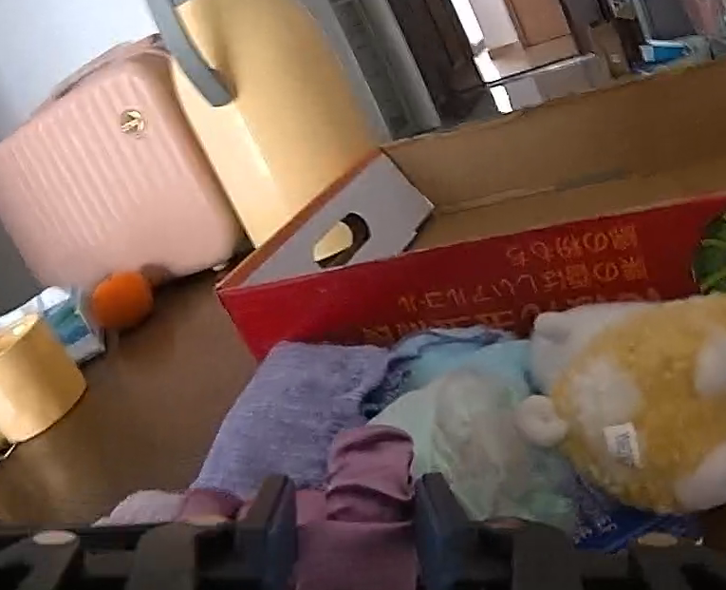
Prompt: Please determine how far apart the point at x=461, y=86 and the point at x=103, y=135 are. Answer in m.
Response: 4.015 m.

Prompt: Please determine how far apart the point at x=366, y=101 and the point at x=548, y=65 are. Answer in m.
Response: 1.555 m.

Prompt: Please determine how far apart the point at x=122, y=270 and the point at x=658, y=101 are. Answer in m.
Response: 0.549 m.

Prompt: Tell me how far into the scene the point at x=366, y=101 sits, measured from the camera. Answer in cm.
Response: 353.5 cm.

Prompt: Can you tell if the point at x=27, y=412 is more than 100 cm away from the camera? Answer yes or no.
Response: No.

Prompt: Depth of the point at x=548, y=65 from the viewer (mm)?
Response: 4379 mm.

